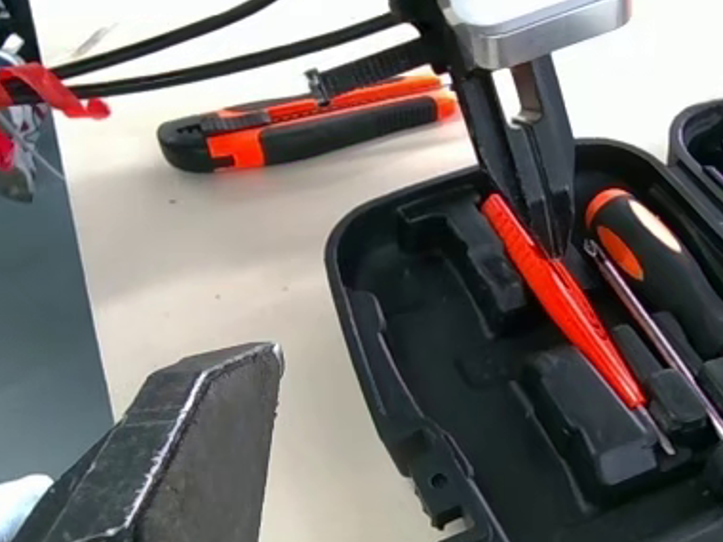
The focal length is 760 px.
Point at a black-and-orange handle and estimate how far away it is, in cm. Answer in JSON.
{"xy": [649, 253], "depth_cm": 26.9}
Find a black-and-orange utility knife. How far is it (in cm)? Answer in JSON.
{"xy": [286, 130], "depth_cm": 32.6}
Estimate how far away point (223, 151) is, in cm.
32.6
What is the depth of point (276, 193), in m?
0.322
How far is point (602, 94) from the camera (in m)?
0.356
